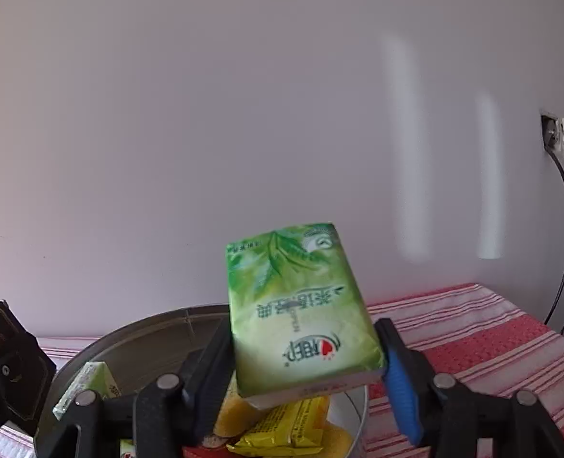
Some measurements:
Operator: Check which of pixel (528, 299) and pixel (389, 41) is farther from the camera.
Robot: pixel (528, 299)
Operator: How far away from the viewer does pixel (248, 169) sit, in cm? Leave out the unit.
Robot: 36
Operator: Using depth, how far is pixel (248, 169) from pixel (555, 223), in cm? Leave out the unit.
Robot: 61
Operator: How much extra depth does pixel (507, 252) have over pixel (87, 83), in cm? Leave out the unit.
Robot: 10
Operator: From this vantage point, how far off is pixel (198, 236), in cm? Leave out the unit.
Robot: 37
